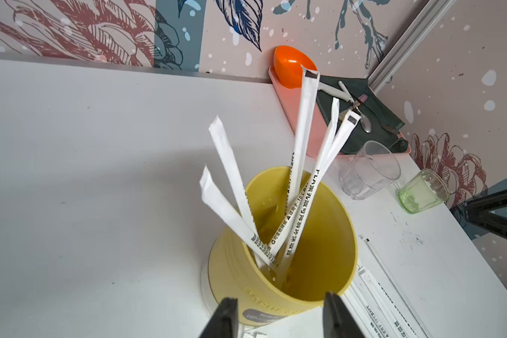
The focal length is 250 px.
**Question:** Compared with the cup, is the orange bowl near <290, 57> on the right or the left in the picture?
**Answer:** left

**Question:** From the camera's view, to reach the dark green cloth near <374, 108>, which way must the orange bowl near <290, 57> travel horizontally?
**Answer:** right

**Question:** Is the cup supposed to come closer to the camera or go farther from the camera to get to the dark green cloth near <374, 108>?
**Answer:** farther

